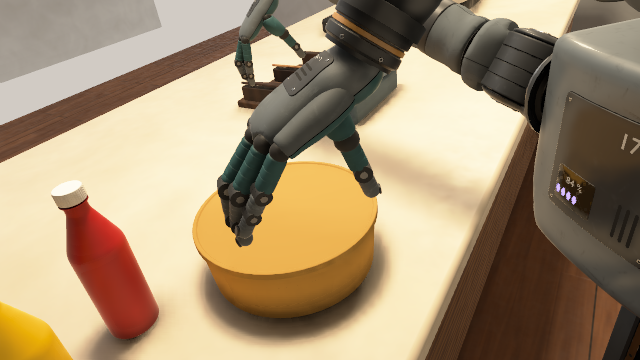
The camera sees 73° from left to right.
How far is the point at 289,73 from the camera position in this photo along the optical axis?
4.097ft

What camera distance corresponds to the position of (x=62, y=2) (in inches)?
229.71

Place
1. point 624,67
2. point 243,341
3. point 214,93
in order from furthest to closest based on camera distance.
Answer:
1. point 214,93
2. point 243,341
3. point 624,67

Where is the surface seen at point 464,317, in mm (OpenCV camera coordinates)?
(480, 457, 1432)

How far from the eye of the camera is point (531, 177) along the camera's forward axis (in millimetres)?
2345

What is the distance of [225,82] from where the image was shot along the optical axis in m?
1.410

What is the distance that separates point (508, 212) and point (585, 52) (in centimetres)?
174.1

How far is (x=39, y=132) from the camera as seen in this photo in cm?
380.8

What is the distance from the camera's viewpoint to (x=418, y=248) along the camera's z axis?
2.111 ft

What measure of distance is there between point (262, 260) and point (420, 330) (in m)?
0.211

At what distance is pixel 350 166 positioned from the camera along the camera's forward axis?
14.64 inches

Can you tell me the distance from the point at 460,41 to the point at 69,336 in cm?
64.8

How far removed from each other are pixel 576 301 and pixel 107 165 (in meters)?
1.675

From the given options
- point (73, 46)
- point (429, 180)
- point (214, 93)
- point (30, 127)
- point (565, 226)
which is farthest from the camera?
point (73, 46)

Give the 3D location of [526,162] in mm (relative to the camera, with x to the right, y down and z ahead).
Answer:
(1088, -92, 2270)

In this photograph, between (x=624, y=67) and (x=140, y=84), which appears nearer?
(x=624, y=67)

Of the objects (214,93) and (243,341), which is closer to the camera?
(243,341)

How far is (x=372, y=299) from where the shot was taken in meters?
0.572

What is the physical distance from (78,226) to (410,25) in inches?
16.39

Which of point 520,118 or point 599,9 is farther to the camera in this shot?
point 599,9

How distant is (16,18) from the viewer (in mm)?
5414

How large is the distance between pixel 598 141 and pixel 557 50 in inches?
4.03

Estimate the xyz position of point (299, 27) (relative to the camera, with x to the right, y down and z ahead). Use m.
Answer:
(-0.092, -0.686, 1.938)
